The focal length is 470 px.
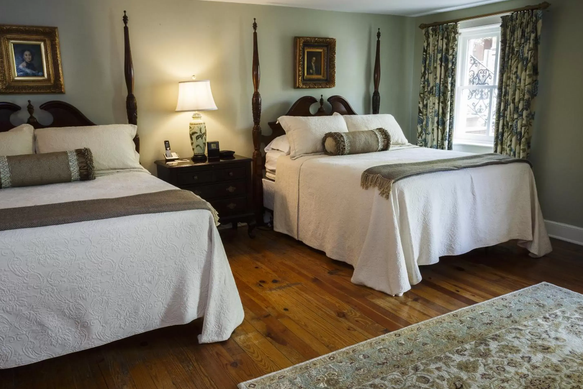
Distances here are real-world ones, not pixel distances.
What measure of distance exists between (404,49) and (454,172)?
2.58 meters

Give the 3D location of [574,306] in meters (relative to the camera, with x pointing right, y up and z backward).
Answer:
(1.69, -0.67, -2.80)

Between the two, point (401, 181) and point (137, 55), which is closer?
point (401, 181)

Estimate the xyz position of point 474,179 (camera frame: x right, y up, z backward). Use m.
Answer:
(1.32, 0.10, -3.38)

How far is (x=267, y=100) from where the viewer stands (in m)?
4.65

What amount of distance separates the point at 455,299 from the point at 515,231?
107cm

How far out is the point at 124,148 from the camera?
3.50 meters

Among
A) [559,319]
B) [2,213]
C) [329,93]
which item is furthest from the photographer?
[329,93]

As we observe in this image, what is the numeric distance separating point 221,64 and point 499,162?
8.44ft

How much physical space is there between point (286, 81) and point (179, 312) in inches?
116

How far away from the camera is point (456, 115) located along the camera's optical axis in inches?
199

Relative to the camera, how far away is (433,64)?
4.98 meters

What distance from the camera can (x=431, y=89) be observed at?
5.04 m

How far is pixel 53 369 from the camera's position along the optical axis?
2.25m

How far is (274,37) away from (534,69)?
7.79ft

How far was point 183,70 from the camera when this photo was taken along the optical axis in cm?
423

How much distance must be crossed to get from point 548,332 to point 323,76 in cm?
329

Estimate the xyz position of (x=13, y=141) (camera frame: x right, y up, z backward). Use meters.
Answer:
(-1.89, 0.36, -3.20)

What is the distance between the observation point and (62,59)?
12.2 feet

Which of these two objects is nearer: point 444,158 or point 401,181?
point 401,181

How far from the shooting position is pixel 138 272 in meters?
2.29

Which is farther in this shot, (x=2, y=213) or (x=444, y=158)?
(x=444, y=158)

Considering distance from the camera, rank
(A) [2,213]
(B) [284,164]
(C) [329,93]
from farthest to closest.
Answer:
1. (C) [329,93]
2. (B) [284,164]
3. (A) [2,213]
